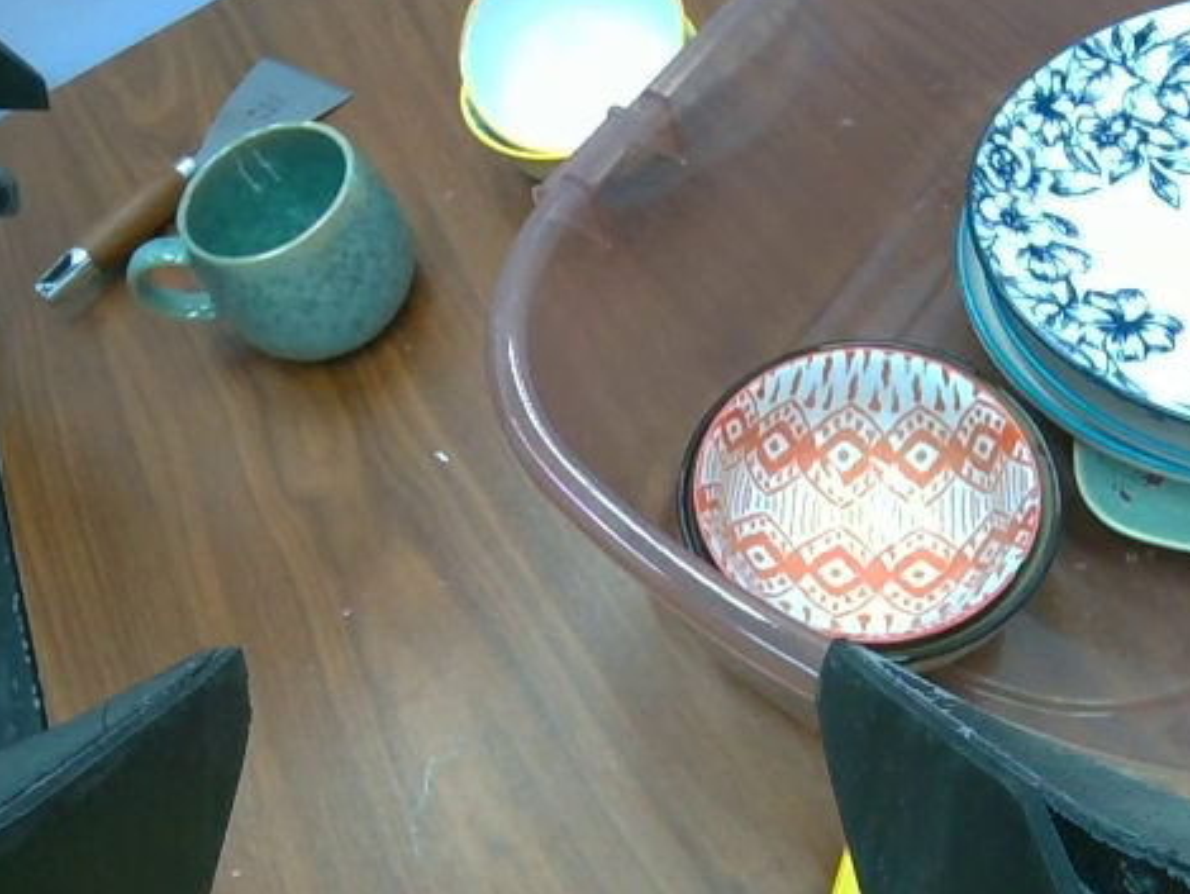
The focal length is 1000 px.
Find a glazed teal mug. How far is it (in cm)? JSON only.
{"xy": [312, 284], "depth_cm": 46.6}
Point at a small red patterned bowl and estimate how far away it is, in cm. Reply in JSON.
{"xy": [864, 487], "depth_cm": 39.6}
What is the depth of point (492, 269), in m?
0.529
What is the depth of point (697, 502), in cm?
35.7
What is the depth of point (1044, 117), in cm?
39.1
